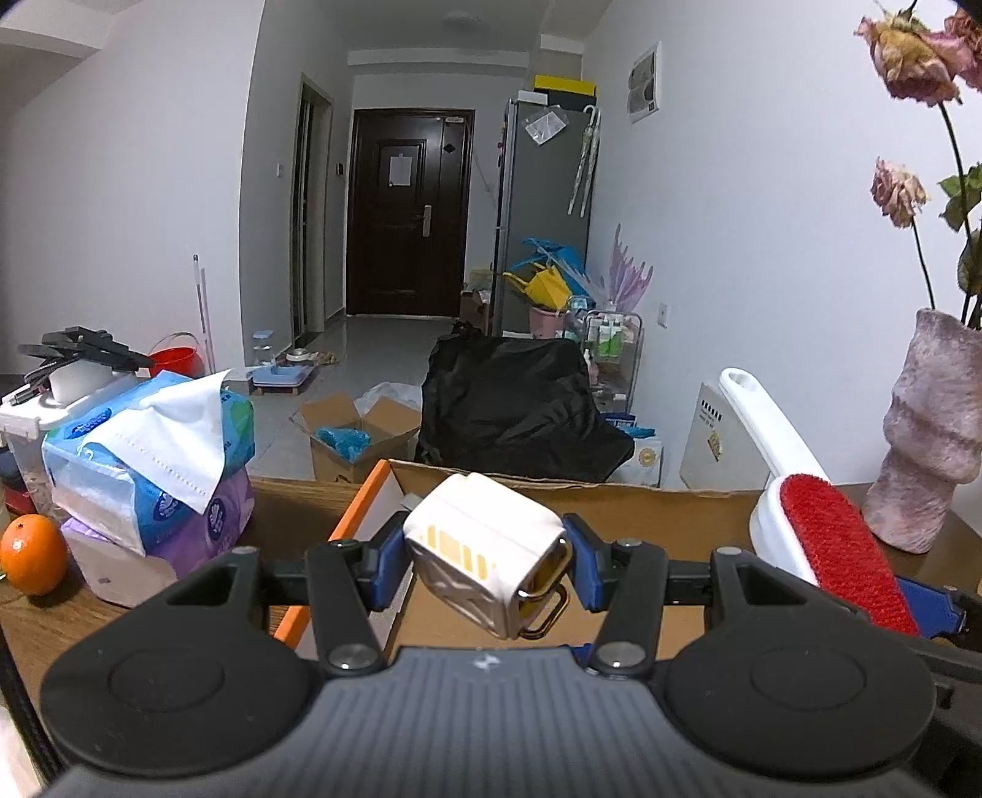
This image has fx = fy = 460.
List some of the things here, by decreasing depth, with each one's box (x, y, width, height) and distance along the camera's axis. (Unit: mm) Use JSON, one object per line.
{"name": "cardboard box", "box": [460, 291, 30, 44], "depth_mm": 4038}
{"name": "gray refrigerator", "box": [492, 101, 100, 235], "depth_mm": 2511}
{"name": "yellow bag", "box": [505, 265, 67, 46], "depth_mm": 2356}
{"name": "red bucket", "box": [148, 333, 58, 46], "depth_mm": 2142}
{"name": "cardboard box", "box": [293, 394, 129, 90], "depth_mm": 1693}
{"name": "black plastic bag", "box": [416, 325, 218, 157], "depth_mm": 1358}
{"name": "cardboard box", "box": [276, 461, 483, 198], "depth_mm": 312}
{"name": "purple tissue pack", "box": [62, 469, 193, 139], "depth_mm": 206}
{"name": "red lint brush", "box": [720, 368, 199, 267], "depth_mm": 133}

